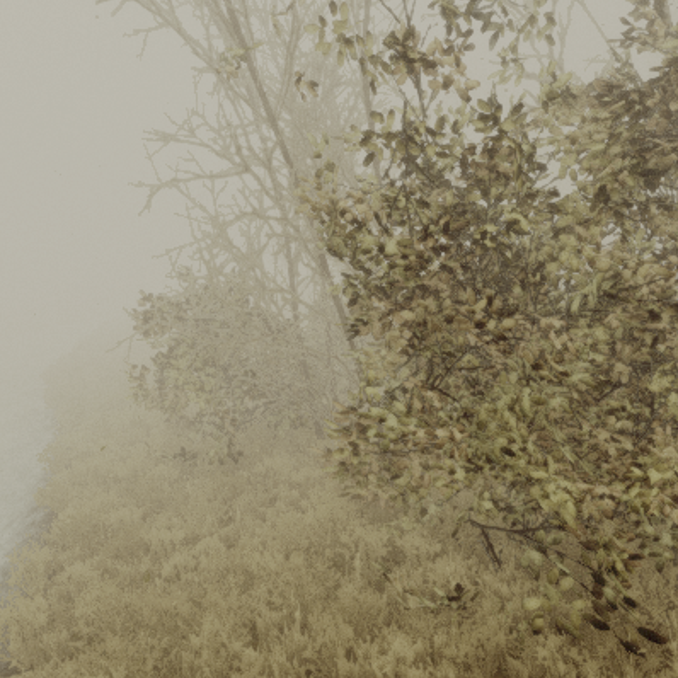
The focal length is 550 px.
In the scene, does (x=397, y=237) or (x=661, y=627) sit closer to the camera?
(x=397, y=237)

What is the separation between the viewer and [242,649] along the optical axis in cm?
522

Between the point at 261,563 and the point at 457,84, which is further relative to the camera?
the point at 261,563

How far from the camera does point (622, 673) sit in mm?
4825

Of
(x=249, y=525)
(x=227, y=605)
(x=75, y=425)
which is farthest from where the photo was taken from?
(x=75, y=425)

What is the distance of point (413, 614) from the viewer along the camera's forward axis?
5194 mm

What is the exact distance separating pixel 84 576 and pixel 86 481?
3539 millimetres

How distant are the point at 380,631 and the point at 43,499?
248 inches

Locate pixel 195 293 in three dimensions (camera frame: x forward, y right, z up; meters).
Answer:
(8.43, -2.33, 0.72)

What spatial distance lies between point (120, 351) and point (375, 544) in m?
21.8

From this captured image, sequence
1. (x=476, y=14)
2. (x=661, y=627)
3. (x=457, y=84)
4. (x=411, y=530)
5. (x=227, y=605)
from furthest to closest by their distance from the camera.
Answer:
(x=411, y=530), (x=227, y=605), (x=661, y=627), (x=476, y=14), (x=457, y=84)

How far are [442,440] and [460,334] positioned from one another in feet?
3.28

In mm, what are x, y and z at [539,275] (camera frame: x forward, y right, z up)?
(4405, 1473, 492)

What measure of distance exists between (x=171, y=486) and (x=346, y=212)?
7.13 m

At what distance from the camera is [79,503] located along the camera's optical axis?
8637 mm

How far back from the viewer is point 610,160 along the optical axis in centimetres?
373

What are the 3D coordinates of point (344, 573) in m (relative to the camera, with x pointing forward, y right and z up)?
(6.72, 0.02, -2.80)

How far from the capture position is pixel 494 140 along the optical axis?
3.16 metres

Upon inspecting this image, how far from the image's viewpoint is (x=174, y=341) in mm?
9651

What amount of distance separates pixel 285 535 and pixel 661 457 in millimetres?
4276

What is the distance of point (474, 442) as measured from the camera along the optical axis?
3880mm

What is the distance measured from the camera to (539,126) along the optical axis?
416 cm
